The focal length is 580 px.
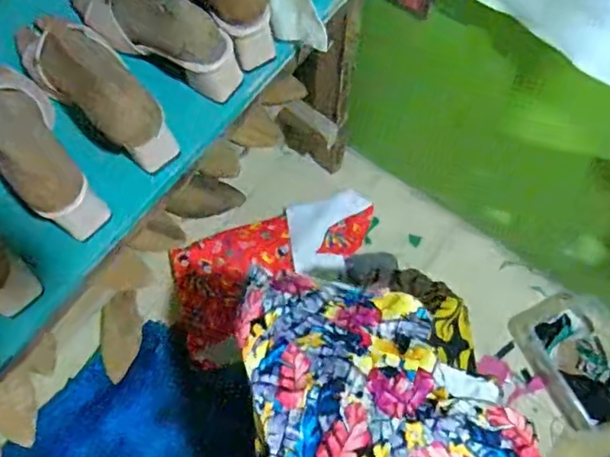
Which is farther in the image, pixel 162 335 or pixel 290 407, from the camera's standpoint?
pixel 162 335

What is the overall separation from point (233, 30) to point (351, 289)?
1.029ft

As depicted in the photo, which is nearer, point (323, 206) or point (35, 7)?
point (35, 7)

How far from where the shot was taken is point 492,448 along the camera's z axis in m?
0.558

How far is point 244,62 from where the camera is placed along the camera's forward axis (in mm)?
656

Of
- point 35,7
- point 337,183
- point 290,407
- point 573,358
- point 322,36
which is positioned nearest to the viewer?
point 290,407

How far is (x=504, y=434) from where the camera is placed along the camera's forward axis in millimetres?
581

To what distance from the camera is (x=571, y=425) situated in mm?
1080

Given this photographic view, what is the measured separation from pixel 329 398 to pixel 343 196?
71.4 centimetres

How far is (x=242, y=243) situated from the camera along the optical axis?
1.217 metres

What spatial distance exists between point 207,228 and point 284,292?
617 mm

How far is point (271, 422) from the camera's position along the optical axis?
56.7 cm

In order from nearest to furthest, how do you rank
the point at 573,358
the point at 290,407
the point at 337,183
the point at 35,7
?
the point at 290,407 < the point at 35,7 < the point at 573,358 < the point at 337,183

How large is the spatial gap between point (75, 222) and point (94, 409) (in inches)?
26.21

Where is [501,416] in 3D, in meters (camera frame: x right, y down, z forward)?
(0.203, 0.195, 0.586)

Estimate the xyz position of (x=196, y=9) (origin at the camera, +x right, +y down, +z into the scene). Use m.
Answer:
(-0.107, -0.216, 0.581)

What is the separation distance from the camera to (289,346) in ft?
2.006

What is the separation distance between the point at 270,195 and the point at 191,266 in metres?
0.250

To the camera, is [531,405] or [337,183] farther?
[337,183]

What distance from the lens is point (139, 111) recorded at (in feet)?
1.800

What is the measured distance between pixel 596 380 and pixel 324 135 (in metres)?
0.697

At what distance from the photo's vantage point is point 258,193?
1.297 metres

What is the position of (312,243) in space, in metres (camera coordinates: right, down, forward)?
(0.015, 0.032, 1.215)
